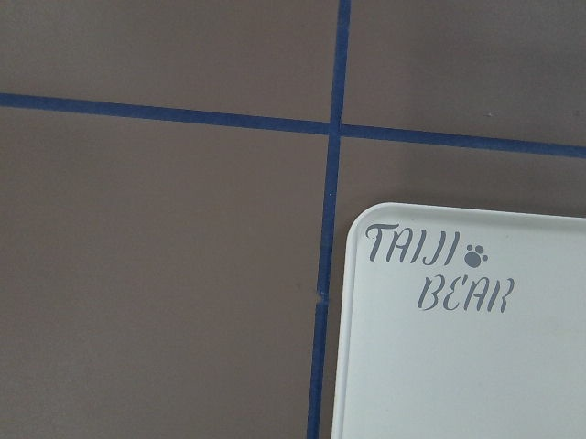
Question: How far is the surface at (465, 345) from the surface at (393, 96)? Report lengths in millimetres. Roughly is fine. Tell me briefly.
Answer: A string stretched from the surface at (465, 345) to the surface at (393, 96) would measure 213 mm.

Question: Please report the distance between the lens and the surface at (465, 345). Report lengths in millimetres. Roughly is fine. Tell me briefly.
Answer: The estimated depth of the surface at (465, 345) from the camera is 353 mm.

Question: Less than 100 mm between the lens and the surface at (393, 96)?
Answer: no

Question: Depth of the surface at (355, 210) from the viewer? Report lengths in millimetres. Roughly is fine. Tell me briefly.
Answer: The surface at (355, 210) appears at a camera distance of 345 mm.

